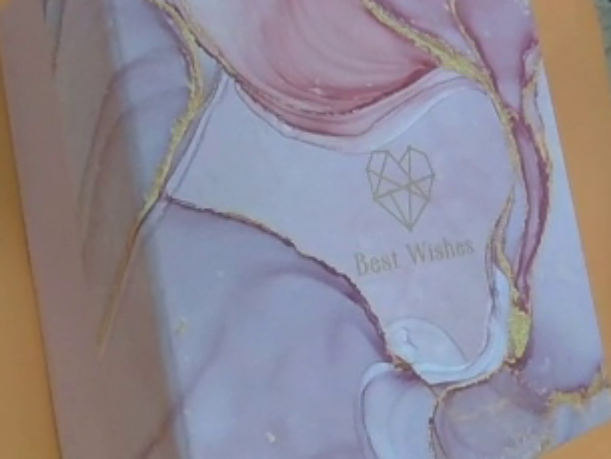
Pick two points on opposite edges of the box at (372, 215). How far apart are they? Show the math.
Physical span ≈ 15.9 cm
Edge pixels: (34, 272), (568, 183)
Apparent span = √((568 - 34)² + (272 - 183)²) = 541 px
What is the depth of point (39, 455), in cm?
20.1
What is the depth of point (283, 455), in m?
0.164
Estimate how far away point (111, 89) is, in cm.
15.8
